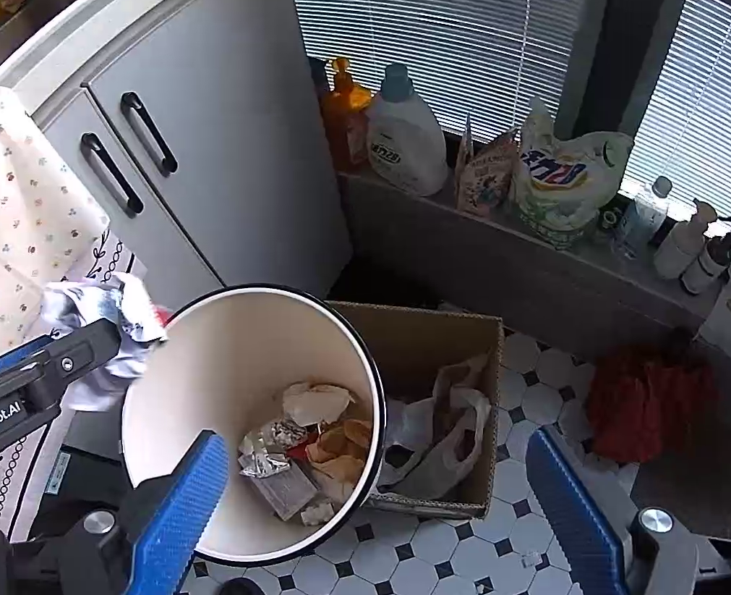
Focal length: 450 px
What is the depth value of pixel 511,21, in cm?

55.9

Is pixel 19,249 in excess of 20 centimeters from the lens? Write 1 for yes and 0 for no.

1

Pick the nearer of pixel 214,305 and pixel 253,172.

pixel 214,305

